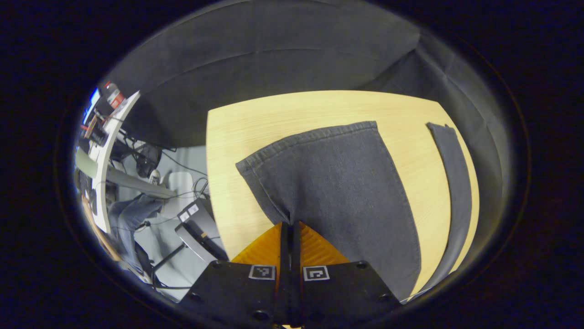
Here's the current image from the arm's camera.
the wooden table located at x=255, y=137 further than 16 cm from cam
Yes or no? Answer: Yes.
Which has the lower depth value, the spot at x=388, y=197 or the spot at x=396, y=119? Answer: spot at x=388, y=197
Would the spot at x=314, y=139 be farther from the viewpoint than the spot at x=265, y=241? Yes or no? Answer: Yes.
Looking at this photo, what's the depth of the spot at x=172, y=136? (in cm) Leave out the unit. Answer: 75.7
